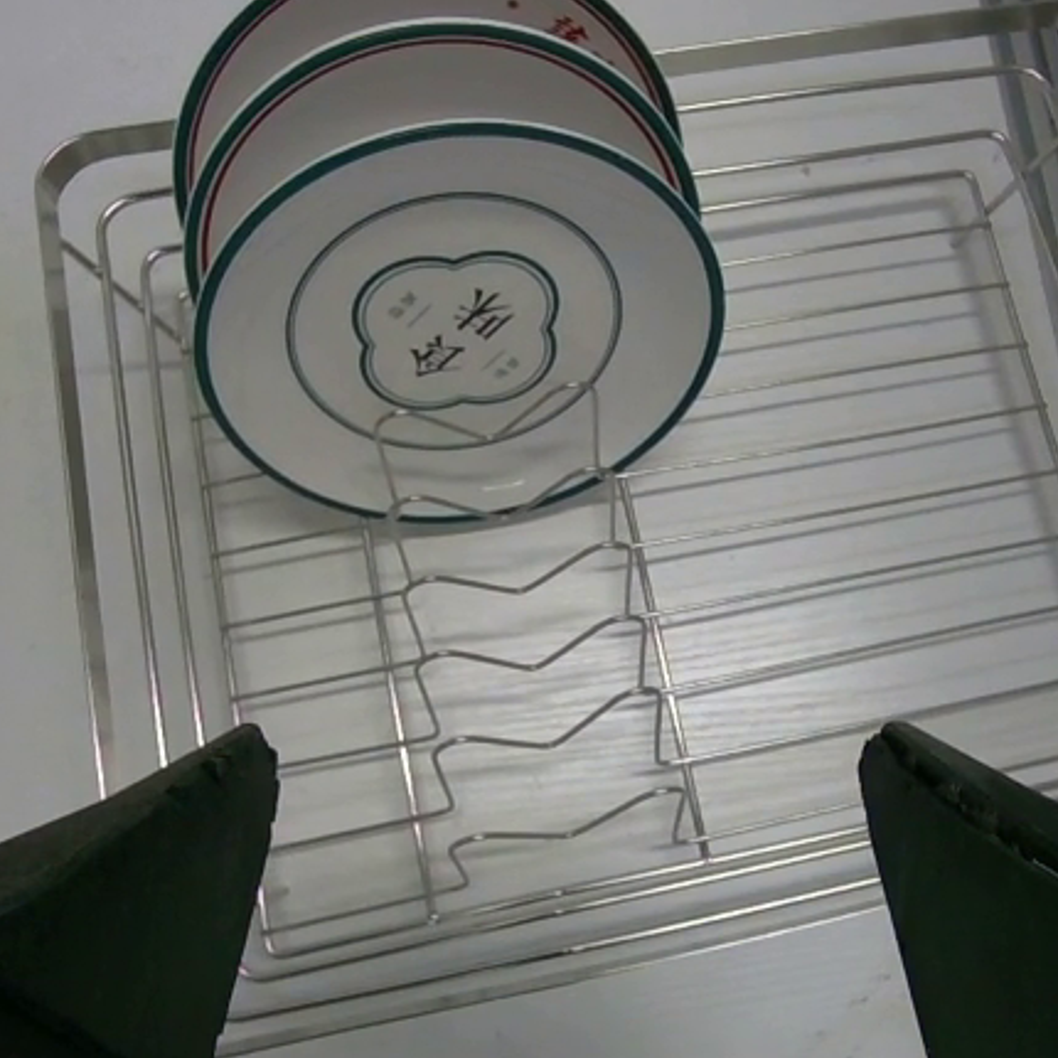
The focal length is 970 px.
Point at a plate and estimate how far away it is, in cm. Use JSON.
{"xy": [453, 271], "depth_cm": 31.5}
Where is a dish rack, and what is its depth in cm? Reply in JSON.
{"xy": [569, 731], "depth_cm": 40.0}
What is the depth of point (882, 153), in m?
0.466
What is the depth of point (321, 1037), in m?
0.375
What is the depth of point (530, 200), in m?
0.297
